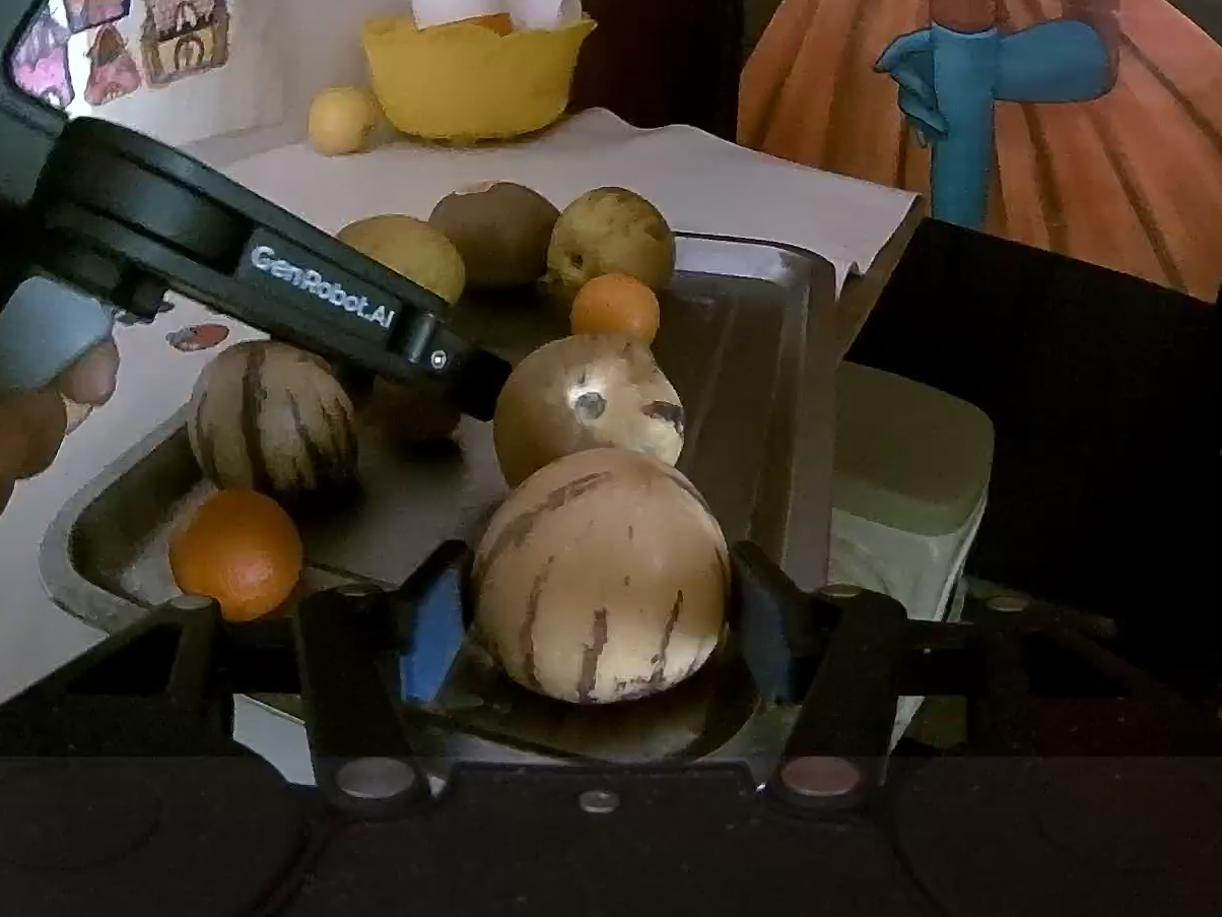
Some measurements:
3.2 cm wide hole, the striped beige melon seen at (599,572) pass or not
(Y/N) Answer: N
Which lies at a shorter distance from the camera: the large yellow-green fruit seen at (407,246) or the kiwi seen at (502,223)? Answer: large yellow-green fruit
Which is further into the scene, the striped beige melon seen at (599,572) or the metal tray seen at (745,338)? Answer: metal tray
